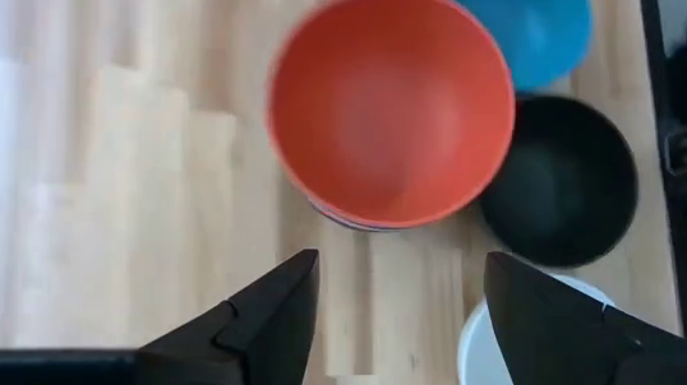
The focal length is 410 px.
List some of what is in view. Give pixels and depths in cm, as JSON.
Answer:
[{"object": "red bowl", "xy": [392, 105], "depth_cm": 28.8}]

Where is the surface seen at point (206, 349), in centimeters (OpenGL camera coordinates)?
(-2.0, -2.3, -6.0)

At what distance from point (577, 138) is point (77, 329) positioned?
1.593 ft

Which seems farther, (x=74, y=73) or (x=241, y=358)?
(x=74, y=73)

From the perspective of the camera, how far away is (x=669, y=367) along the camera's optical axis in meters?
0.046

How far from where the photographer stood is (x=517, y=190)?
0.397 meters

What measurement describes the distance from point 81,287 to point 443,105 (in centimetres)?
34.4

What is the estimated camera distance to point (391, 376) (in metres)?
0.377

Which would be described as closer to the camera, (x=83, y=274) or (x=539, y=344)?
(x=539, y=344)

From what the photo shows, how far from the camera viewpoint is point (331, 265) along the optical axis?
390 mm

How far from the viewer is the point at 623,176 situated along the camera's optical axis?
375mm

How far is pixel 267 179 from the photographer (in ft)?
1.311

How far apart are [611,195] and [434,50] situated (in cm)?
24.7

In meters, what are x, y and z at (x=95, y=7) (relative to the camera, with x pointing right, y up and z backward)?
(-0.240, 0.180, -0.417)

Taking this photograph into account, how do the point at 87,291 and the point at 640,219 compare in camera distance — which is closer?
the point at 87,291

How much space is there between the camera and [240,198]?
39.5cm

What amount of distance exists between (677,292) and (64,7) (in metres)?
0.680

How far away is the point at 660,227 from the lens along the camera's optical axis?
1.369 feet
